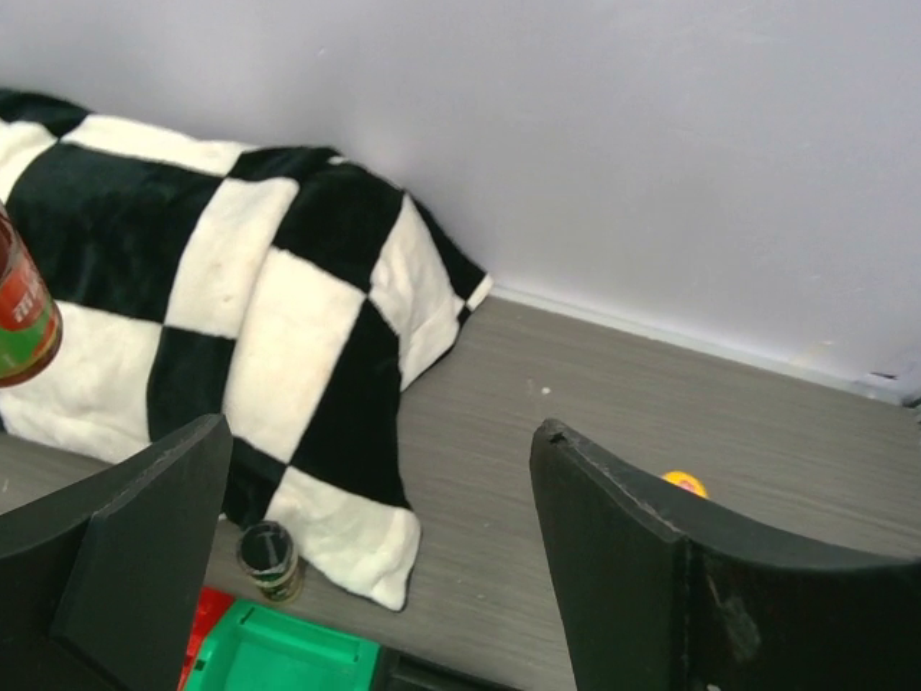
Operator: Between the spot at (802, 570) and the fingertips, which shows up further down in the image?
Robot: the spot at (802, 570)
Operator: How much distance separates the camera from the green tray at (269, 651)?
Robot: 50.2 centimeters
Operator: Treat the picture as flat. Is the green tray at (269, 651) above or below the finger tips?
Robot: below
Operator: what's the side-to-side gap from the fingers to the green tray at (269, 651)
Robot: left 9.1 centimeters
